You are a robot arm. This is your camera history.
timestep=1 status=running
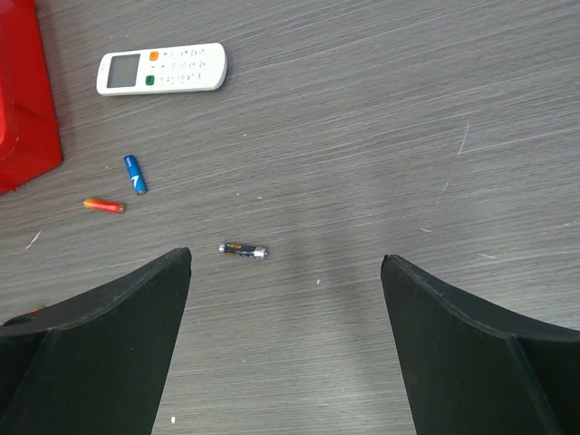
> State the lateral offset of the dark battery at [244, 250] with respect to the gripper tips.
3.8 centimetres left
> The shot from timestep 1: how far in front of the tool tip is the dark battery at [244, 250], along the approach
9.2 centimetres
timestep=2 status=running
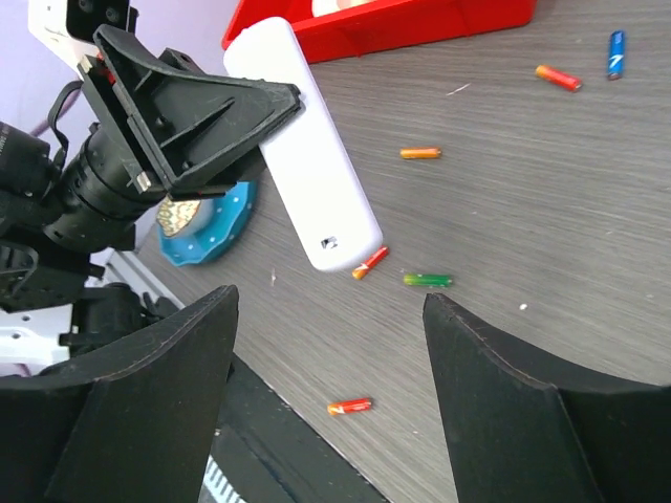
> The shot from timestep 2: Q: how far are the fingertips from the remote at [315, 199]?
8.4 centimetres
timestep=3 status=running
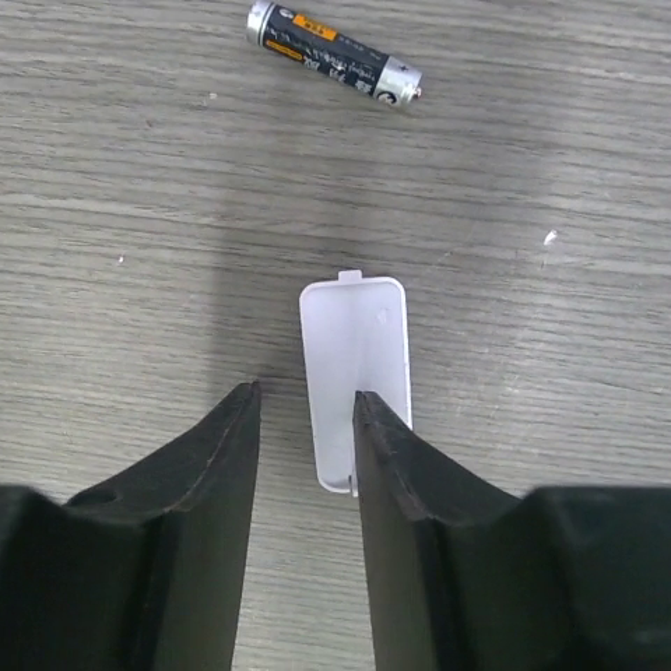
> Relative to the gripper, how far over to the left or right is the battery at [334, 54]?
0.7 centimetres right
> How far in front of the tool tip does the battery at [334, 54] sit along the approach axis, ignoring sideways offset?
4.7 centimetres
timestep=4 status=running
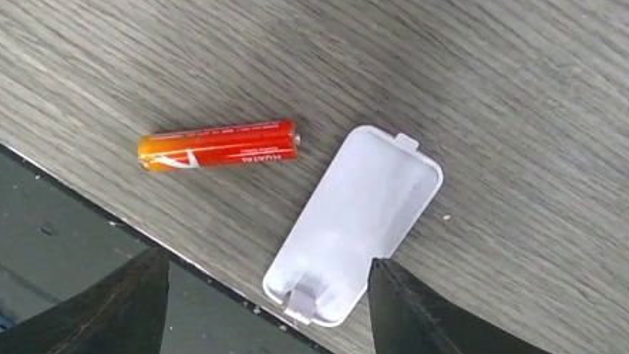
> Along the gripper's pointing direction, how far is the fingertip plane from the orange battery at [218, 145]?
2.2 centimetres
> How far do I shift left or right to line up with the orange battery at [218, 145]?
1.2 centimetres left
